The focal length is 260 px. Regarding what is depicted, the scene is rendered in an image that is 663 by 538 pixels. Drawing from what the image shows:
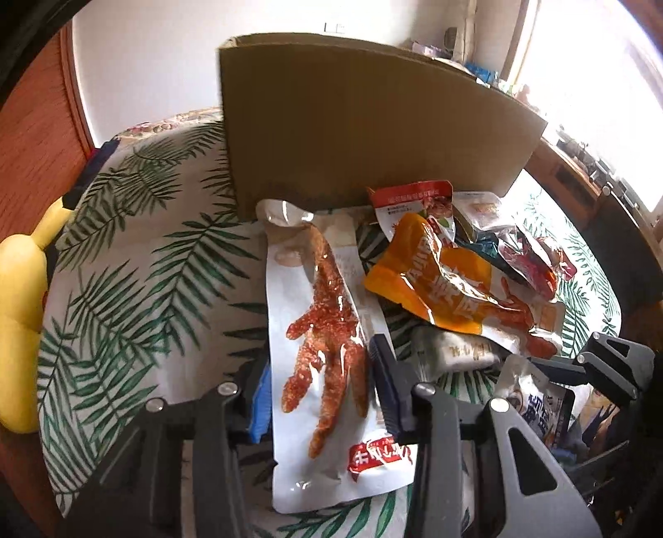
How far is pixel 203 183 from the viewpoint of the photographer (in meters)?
0.199

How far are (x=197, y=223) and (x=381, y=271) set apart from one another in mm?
137

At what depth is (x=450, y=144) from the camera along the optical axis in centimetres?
16.2

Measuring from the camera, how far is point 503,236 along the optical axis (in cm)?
19.2

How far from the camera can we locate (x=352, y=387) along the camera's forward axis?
0.103 metres

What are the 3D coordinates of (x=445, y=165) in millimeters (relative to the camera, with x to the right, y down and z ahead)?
(97, -91, 182)

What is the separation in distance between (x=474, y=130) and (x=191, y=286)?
234mm

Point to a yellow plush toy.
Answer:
[21, 311]

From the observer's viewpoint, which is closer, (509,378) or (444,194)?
(509,378)

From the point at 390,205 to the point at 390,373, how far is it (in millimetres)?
122

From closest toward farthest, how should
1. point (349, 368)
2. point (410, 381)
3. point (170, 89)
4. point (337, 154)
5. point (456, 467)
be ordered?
point (456, 467) < point (410, 381) < point (349, 368) < point (337, 154) < point (170, 89)

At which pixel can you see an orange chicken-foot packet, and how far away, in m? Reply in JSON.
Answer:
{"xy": [448, 286], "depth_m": 0.137}

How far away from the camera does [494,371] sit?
133 mm

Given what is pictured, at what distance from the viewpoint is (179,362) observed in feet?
0.381

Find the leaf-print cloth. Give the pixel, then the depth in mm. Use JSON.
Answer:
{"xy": [145, 269], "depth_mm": 143}

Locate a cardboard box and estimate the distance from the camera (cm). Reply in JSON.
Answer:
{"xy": [373, 124], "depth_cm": 13.5}

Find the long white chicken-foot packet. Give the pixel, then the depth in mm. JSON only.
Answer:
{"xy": [327, 331], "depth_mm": 117}

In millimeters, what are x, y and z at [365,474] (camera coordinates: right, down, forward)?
(15, 83, 81)

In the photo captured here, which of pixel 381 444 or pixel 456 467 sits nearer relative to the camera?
pixel 456 467

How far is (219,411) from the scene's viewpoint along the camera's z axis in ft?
0.211

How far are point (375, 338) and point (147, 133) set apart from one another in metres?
1.150

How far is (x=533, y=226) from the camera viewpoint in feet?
0.784

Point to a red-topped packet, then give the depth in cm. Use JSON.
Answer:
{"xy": [414, 199], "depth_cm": 17.2}
